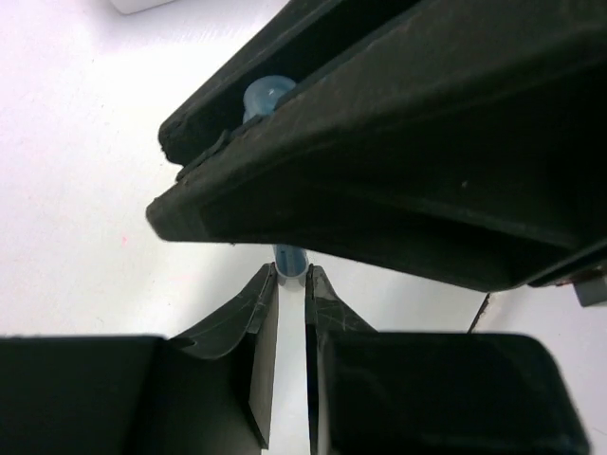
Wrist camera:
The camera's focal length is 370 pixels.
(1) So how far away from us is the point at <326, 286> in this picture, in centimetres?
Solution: 11.9 cm from the camera.
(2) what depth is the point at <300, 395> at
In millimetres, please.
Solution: About 345 mm from the camera.
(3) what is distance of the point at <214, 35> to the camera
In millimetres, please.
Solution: 315 mm or so.
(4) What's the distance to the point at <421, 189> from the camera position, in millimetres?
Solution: 60 mm, roughly.
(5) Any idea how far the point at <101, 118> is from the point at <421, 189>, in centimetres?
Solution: Somewhere around 32.3 cm.
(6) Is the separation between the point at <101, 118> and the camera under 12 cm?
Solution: No
